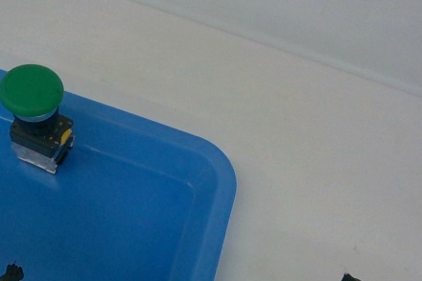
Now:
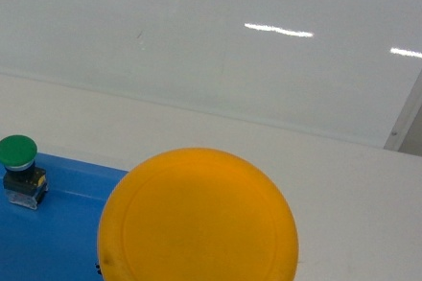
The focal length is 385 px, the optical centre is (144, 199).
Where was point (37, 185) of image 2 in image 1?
[60, 143]
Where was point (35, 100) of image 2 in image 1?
[62, 8]
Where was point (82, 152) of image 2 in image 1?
[122, 92]
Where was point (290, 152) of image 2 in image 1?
[403, 124]
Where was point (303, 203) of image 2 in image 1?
[418, 201]
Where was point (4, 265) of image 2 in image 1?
[5, 253]
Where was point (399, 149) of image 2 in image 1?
out of view
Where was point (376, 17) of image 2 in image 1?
out of view
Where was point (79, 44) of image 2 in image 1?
out of view
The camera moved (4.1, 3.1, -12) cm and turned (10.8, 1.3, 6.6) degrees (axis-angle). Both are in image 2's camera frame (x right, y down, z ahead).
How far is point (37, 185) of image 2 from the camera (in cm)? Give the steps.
Same point in image 1: (60, 143)
Lens distortion: small
With the camera's turn undone = (60, 143) rotated by (-10.8, -1.3, -6.6) degrees = (50, 226)
Shift in y = 226 - 185 = 41 px
Pixels from centre = 226 - 199 = 27 px
Depth = (focal length * move down - pixels from centre * move ahead) / shift = (385 * 3.1 - 27 * (-12)) / 41 = (1193.5 - (-324)) / 41 = 1517.5 / 41 = 37.0 cm
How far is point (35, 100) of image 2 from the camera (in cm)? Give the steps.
Same point in image 1: (62, 8)
Lens distortion: small
With the camera's turn undone = (62, 8) rotated by (-10.8, -1.3, -6.6) degrees = (43, 101)
Shift in x = 43 - 35 = 8 px, too small to triangulate
Depth ≈ 51.4 cm
